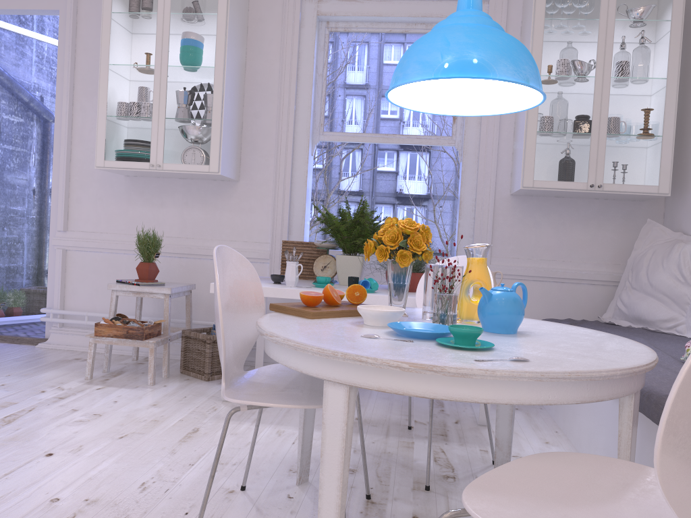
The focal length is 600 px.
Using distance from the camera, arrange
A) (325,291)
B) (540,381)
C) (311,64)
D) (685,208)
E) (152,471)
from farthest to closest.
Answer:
1. (311,64)
2. (685,208)
3. (152,471)
4. (325,291)
5. (540,381)

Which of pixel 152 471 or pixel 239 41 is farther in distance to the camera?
pixel 239 41

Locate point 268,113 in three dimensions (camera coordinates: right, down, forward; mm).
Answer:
(-515, -978, 4023)

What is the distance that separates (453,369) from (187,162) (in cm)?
284

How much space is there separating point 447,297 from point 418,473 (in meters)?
0.88

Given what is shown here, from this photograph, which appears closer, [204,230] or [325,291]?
[325,291]

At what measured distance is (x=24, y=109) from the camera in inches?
194

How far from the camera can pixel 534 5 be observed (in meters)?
3.43

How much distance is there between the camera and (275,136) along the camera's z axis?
4023mm

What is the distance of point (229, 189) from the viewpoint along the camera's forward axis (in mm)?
4069

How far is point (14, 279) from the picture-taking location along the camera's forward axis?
4.95 metres

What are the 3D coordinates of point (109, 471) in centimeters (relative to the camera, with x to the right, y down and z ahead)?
(-85, 76, 215)

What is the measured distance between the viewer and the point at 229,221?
4077 millimetres

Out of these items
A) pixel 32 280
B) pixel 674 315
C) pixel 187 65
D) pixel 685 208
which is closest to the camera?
pixel 674 315

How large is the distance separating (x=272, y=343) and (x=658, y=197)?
112 inches

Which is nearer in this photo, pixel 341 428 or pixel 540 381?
pixel 540 381

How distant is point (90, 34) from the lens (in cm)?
416

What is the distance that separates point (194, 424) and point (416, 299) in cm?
116

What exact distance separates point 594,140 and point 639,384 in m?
2.27

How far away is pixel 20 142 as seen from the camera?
492 centimetres

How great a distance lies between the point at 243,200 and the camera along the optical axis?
406 centimetres

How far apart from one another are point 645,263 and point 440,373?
269 centimetres

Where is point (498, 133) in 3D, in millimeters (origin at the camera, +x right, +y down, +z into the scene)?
(977, -805, 3827)
